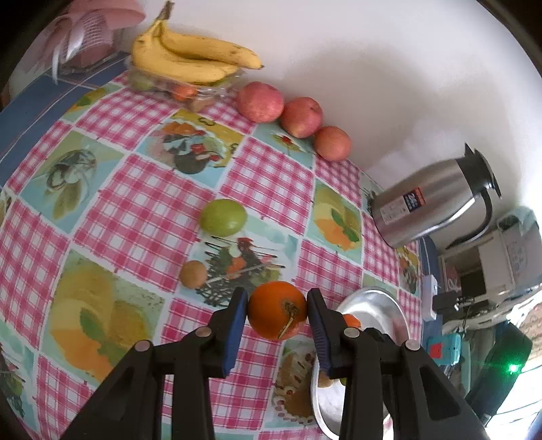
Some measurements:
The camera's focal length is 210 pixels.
From the camera's viewpoint, should the orange at pixel (277, 309) be moved right or left to close the sideways gap to the brown kiwi-like fruit at pixel (193, 274)? left
If a detector's box slid from the orange at pixel (277, 309) onto the brown kiwi-like fruit at pixel (193, 274) by mistake, did it slide right or left? left
Pulled directly away from the camera, would the green apple lead the way ahead of the orange at pixel (277, 309)? yes
A list sorted from nearest to farthest from the camera puts the orange at pixel (277, 309) before the green apple. Is that order correct or wrong? correct
